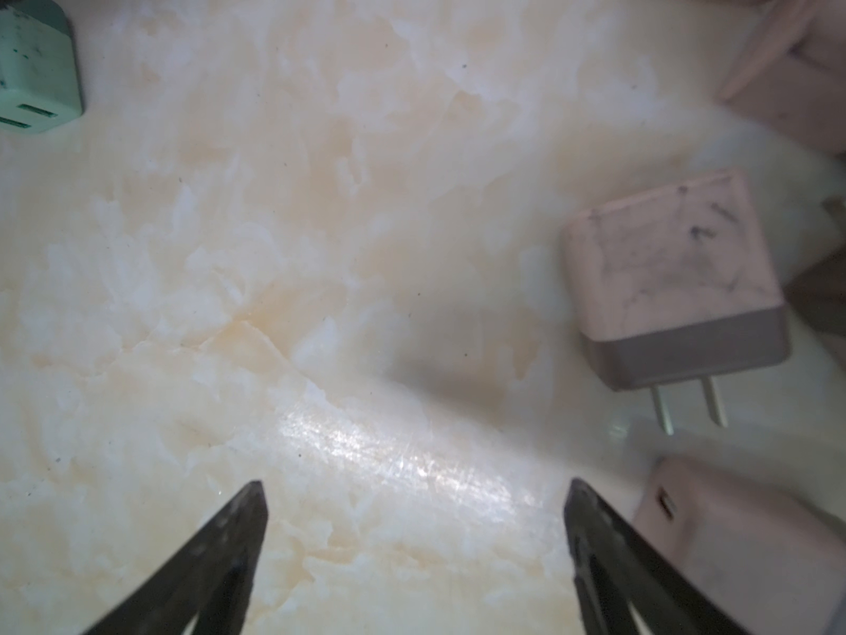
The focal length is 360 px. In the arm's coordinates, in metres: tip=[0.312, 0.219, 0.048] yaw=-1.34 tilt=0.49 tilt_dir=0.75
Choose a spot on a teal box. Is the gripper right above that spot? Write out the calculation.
Teal box: at (9, 51)
Where the gripper would land: (446, 453)
Gap right in the picture ≈ -0.175 m
Gap up in the picture ≈ 0.145 m
Picture right, in the arm's axes = (cos(yaw), sin(yaw)) = (cos(-1.34), sin(-1.34)) = (0.229, -0.973)
Picture up, in the arm's axes = (-sin(yaw), cos(yaw)) = (0.973, 0.229)
Move = gap right × picture right + gap up × picture up = -0.175 × (0.229, -0.973) + 0.145 × (0.973, 0.229) = (0.101, 0.203) m
Goal = tip + move = (0.312, 0.219) + (0.101, 0.203) = (0.413, 0.422) m
Length of the move = √(0.101² + 0.203²) = 0.227 m
Lined up (within 0.02 m)? 0.227 ≥ 0.02, so no
